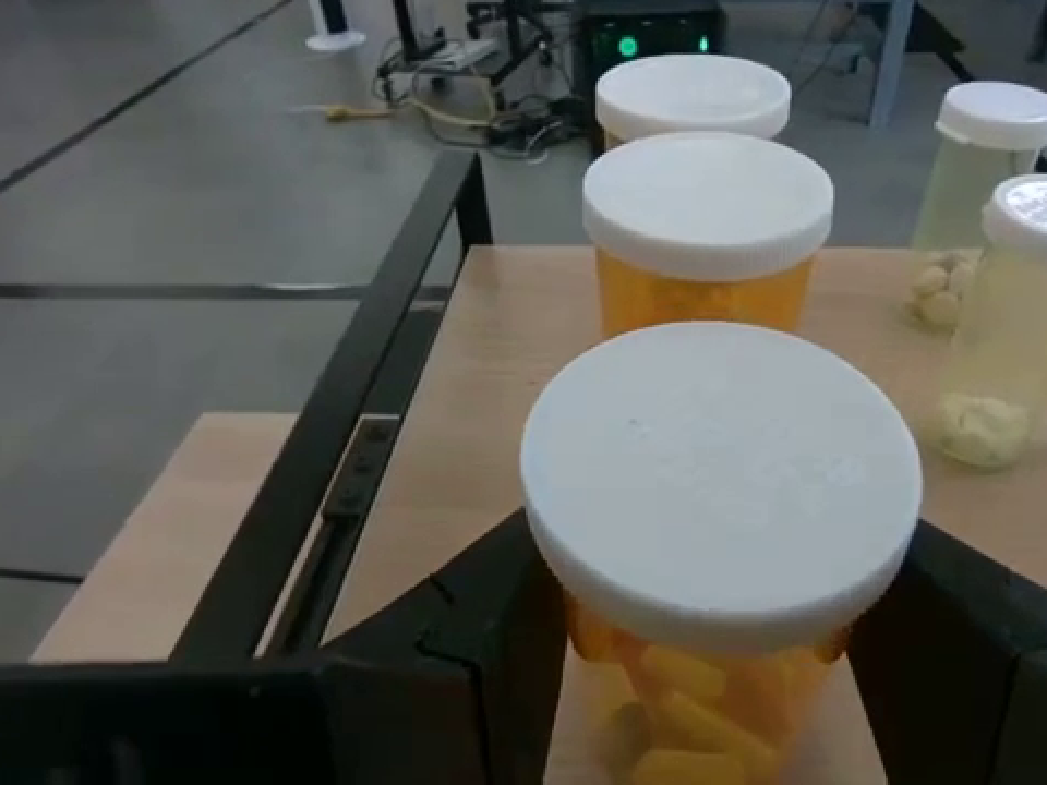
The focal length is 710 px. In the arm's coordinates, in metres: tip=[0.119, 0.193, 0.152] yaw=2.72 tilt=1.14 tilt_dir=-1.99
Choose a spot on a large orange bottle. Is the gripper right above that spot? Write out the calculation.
Large orange bottle: at (714, 554)
Spot straight below the gripper: (694, 522)
Gap right in the picture ~ -0.002 m
Gap up in the picture ~ -0.025 m
Picture right, in the arm's axes = (cos(yaw), sin(yaw)) = (cos(2.72), sin(2.72)) = (-0.912, 0.409)
Picture up, in the arm's axes = (-sin(yaw), cos(yaw)) = (-0.409, -0.912)
Move = gap right * picture right + gap up * picture up = -0.002 * (-0.912, 0.409) + (-0.025) * (-0.409, -0.912) = (0.012, 0.022) m
New position = tip + move = (0.119, 0.193) + (0.012, 0.022) = (0.131, 0.215) m
Length of the move = sqrt(0.012**2 + 0.022**2) = 0.025 m
Lined up (within 0.02 m)? 0.025 >= 0.02, so no
